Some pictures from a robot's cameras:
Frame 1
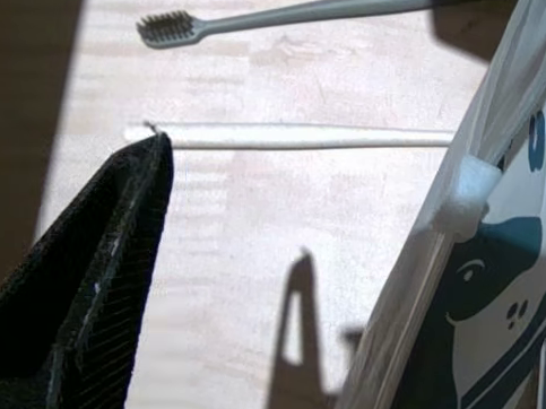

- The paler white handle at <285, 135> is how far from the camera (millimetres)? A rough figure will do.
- 300 mm
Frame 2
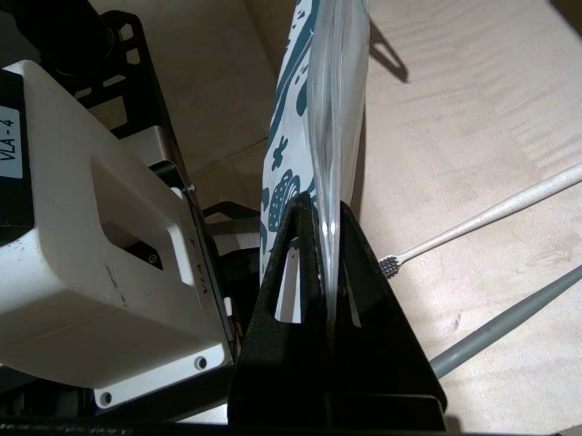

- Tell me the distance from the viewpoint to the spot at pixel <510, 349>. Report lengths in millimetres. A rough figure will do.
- 230 mm
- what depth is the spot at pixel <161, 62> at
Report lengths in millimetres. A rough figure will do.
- 1441 mm
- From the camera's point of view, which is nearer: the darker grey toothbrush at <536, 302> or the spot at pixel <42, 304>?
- the spot at pixel <42, 304>
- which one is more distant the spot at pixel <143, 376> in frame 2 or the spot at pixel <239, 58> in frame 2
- the spot at pixel <239, 58> in frame 2
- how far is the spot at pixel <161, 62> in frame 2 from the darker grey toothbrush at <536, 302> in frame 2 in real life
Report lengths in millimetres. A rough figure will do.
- 1496 mm
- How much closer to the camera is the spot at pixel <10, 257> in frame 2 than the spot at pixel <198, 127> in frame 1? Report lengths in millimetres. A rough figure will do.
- 145 mm
